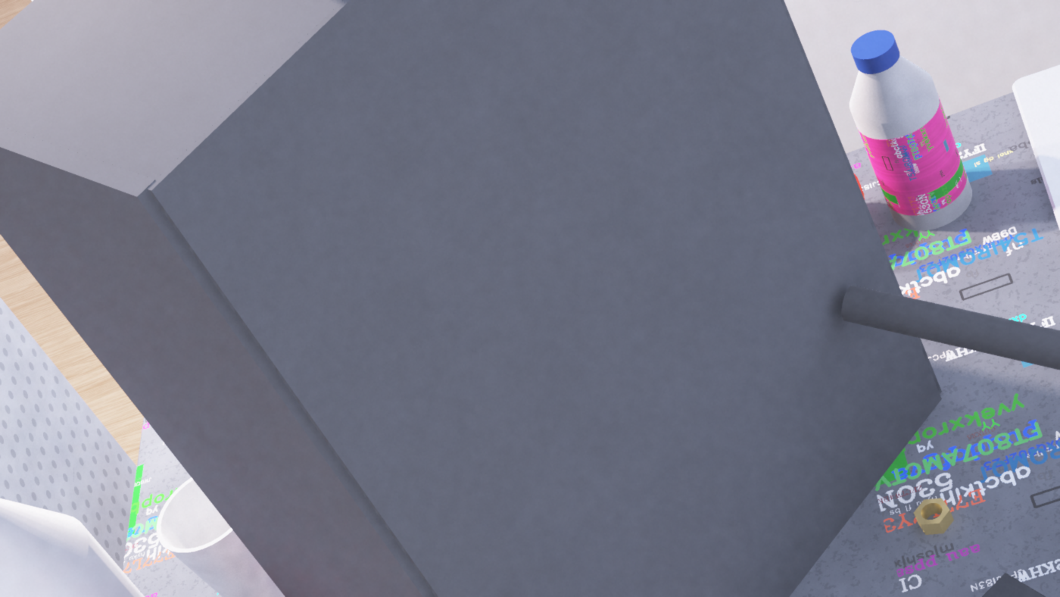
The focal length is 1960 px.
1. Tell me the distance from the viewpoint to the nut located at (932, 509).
It's about 46.8 in away.
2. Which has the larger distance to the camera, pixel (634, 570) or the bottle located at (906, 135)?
The bottle located at (906, 135), I'd say.
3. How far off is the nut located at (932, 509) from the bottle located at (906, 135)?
Approximately 10.6 in.
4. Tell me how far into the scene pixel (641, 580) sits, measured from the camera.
I'd say 43.0 in.
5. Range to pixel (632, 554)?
42.6 in or so.
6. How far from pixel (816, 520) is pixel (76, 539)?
Estimated: 17.3 in.
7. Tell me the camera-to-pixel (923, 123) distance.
Looks like 51.8 in.
